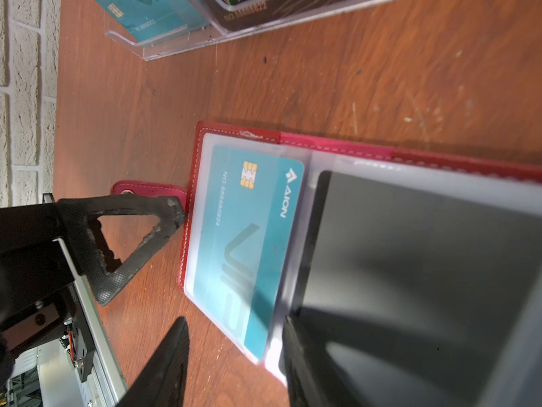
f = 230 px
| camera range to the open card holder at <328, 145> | 91 millimetres |
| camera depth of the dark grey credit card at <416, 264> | 72 millimetres |
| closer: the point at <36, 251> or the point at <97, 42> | The point at <36, 251> |
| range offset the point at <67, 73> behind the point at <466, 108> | 241 millimetres |
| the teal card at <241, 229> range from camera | 110 millimetres |
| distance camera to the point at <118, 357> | 235 millimetres |
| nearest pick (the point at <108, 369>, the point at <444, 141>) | The point at <444, 141> |
